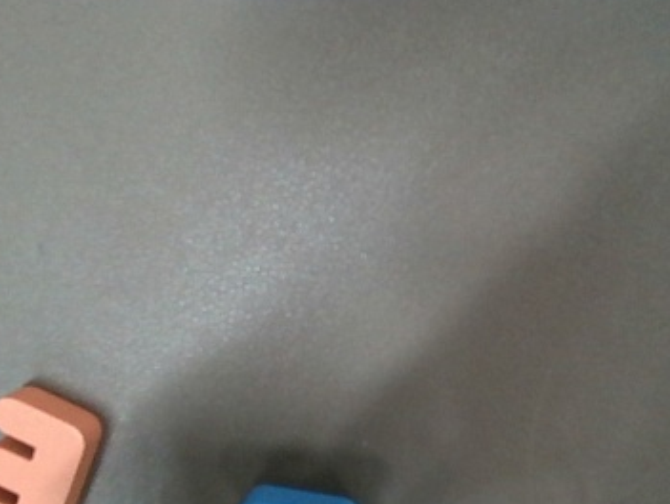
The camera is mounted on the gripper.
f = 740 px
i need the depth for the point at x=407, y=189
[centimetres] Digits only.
13.7

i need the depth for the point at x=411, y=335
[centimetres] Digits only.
14.1

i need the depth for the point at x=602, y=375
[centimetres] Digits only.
13.6

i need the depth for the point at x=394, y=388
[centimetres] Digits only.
14.3

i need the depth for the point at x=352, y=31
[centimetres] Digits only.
13.4

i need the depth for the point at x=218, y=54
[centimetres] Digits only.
13.9

